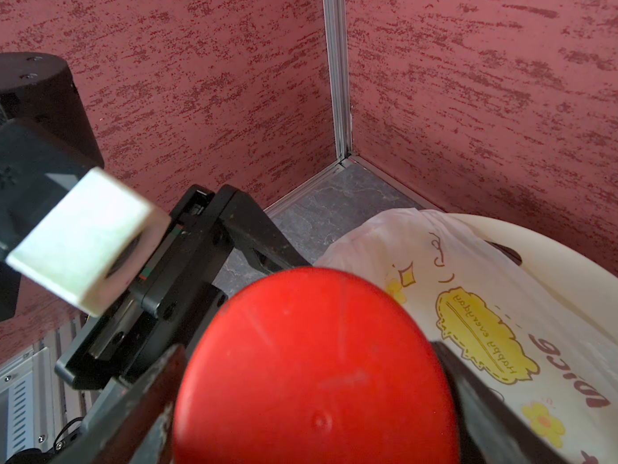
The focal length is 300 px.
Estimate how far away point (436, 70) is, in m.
0.513
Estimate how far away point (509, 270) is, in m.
0.257
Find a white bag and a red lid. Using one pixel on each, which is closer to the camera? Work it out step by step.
White bag: at (566, 379), depth ≈ 25.2 cm
Red lid: at (315, 381), depth ≈ 6.5 cm
Compare the depths: 6.5 < 25.2
Closer: red lid
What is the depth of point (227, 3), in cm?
50.6
